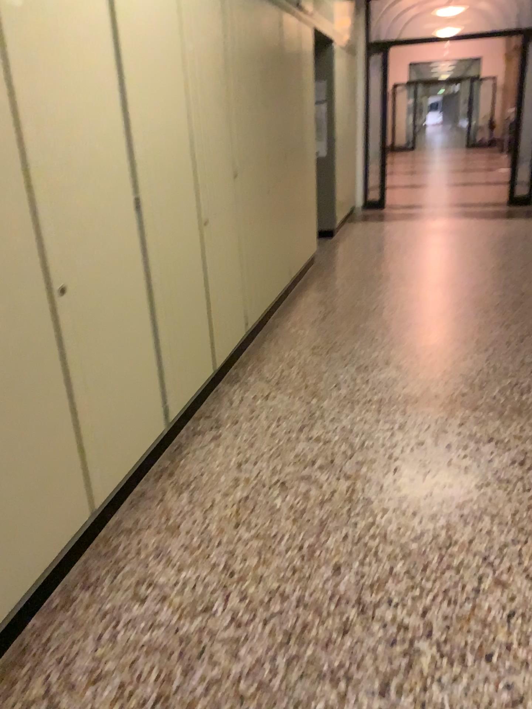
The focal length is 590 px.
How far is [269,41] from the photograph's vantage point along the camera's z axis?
3.92m

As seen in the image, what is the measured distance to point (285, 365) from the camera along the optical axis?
371 centimetres

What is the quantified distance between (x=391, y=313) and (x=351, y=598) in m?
2.99

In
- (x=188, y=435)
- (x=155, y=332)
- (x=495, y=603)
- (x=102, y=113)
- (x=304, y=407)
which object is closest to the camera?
(x=495, y=603)

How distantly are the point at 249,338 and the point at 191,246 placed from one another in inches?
52.7

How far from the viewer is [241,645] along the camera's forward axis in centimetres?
172

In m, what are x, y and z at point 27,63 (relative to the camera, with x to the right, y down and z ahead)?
(-0.67, -0.79, 1.65)

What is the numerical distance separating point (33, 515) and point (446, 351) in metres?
2.77

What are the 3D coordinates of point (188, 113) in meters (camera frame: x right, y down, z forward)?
(-0.36, -1.09, 2.75)

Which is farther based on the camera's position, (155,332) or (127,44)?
(155,332)

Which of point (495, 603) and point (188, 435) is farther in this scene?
point (188, 435)

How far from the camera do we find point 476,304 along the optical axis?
15.0ft

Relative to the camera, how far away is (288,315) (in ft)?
15.4

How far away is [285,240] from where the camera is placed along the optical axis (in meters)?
4.79

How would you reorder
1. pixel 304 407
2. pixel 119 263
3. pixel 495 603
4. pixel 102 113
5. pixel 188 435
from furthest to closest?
pixel 304 407
pixel 188 435
pixel 119 263
pixel 102 113
pixel 495 603

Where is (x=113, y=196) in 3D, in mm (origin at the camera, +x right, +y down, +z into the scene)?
(-558, -554, 2176)

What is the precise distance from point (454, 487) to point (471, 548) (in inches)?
14.5

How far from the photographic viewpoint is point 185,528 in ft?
7.31

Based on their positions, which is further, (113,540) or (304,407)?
(304,407)

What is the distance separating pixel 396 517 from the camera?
2.24m

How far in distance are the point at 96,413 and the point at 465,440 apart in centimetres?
166

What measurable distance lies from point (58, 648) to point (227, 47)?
2920 mm

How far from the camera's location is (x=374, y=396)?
324 cm
